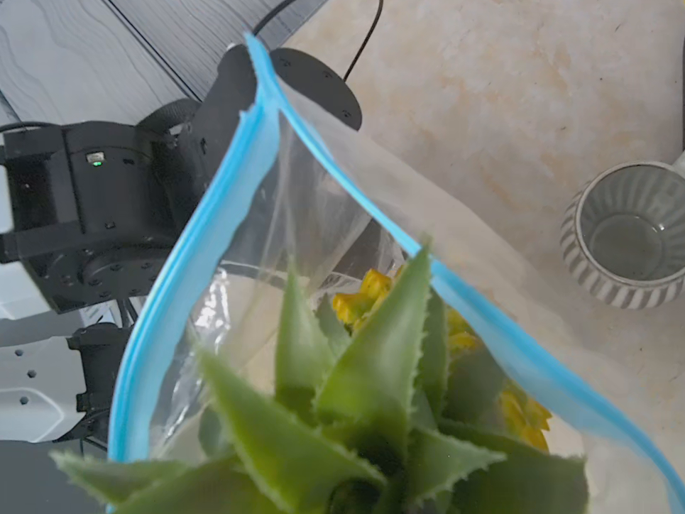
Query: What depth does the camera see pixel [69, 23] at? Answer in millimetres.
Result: around 492 millimetres
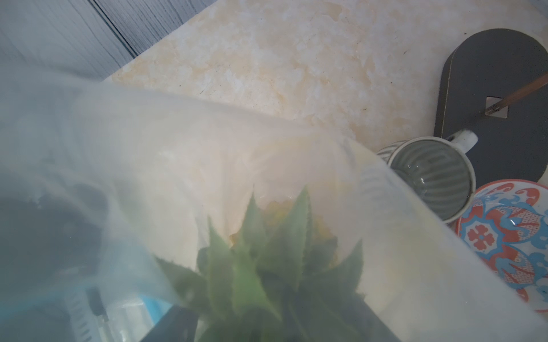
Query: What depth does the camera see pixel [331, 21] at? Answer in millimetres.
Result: around 310 millimetres
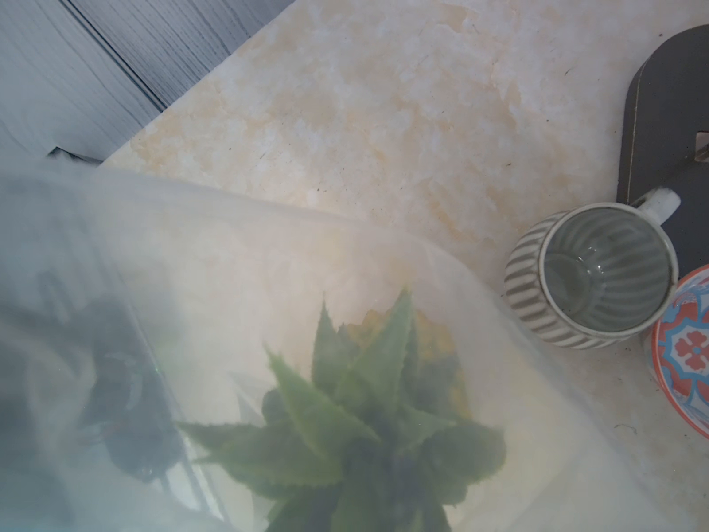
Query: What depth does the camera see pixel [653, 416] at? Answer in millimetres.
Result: around 223 millimetres
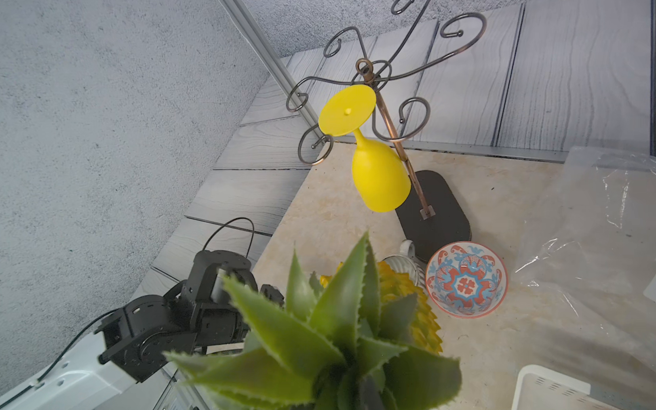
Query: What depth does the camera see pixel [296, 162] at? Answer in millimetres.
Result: around 824 millimetres
